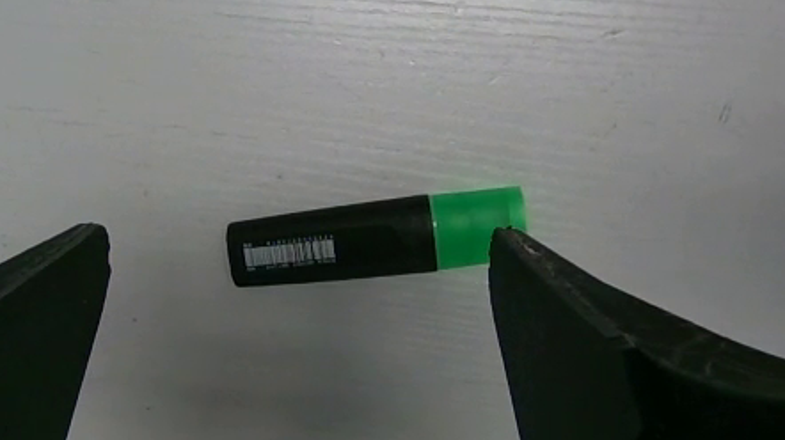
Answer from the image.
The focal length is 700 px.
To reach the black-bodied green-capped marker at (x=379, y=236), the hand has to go right.
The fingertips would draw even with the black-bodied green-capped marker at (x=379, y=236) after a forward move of 5.2 centimeters.
